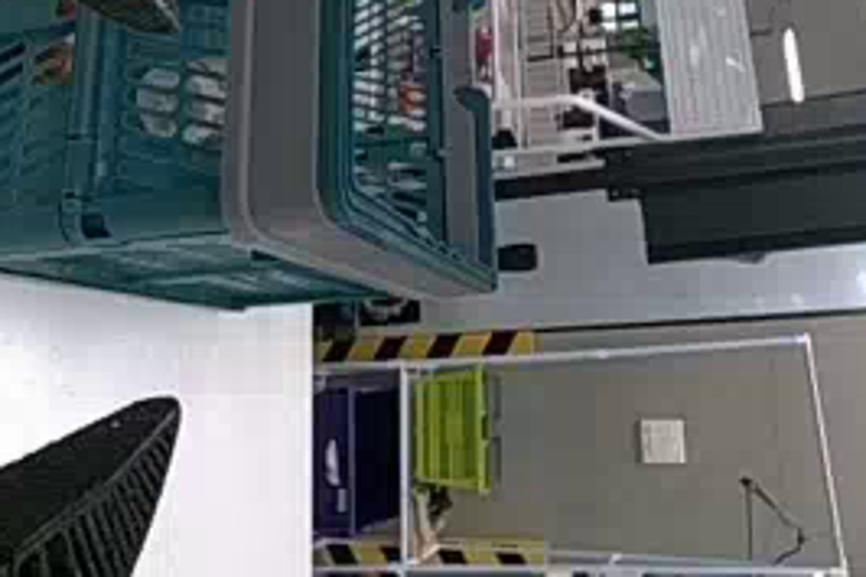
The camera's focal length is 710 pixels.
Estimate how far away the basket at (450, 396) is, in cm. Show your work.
True size ≈ 31.0 cm
Opposite edges: (452, 373), (452, 487)
Size in the image = 487 - 373 = 114 px
Distance from the camera = focal length × true size / size in the image = 710 × 31.0 / 114 = 193.1 cm
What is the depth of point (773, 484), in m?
2.012
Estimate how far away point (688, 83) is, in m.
1.604
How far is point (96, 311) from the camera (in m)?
0.488
